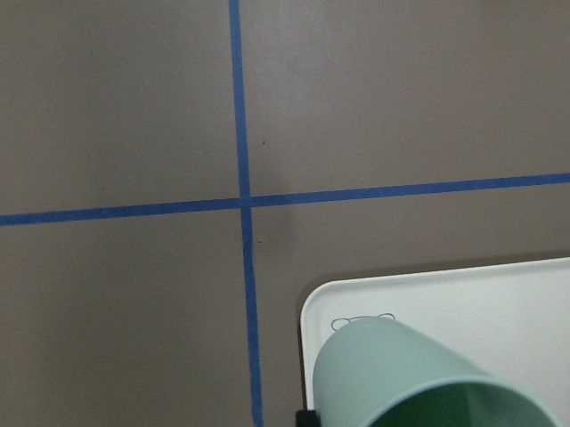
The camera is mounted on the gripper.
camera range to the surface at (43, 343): 35.7 cm
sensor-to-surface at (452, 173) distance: 40.9 cm
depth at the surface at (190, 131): 39.0 cm
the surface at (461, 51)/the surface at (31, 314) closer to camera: The surface at (31, 314)
